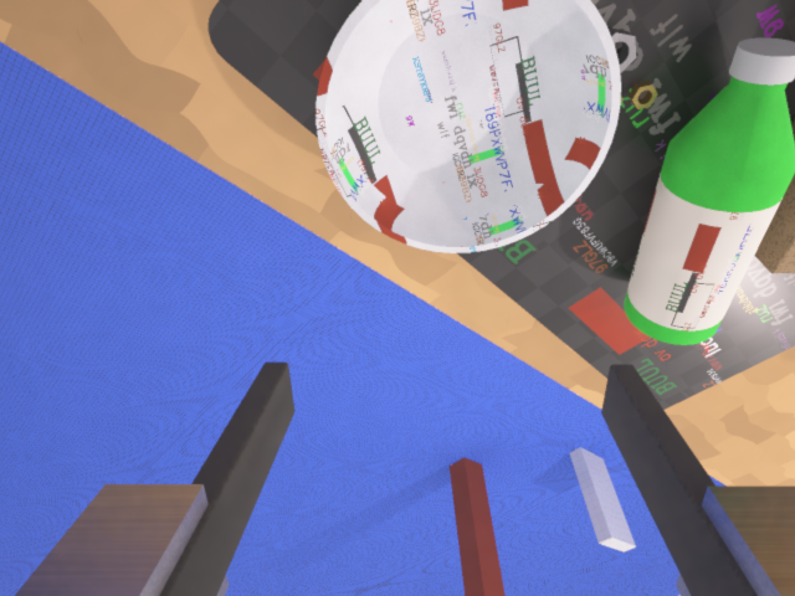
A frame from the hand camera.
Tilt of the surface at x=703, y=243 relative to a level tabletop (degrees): 31 deg
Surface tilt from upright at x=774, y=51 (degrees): 1 deg
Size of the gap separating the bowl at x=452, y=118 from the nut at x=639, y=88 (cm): 3 cm
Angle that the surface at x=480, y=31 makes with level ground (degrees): 0 deg
